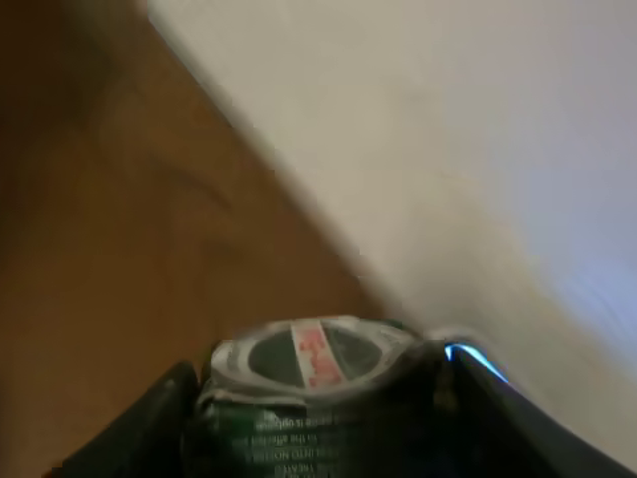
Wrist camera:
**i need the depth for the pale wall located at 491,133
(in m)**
0.247

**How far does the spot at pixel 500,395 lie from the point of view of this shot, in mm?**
73

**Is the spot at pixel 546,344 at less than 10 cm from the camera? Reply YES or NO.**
NO.

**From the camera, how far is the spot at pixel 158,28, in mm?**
467

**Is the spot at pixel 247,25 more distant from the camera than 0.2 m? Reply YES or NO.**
YES.

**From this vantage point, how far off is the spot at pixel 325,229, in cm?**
38.6

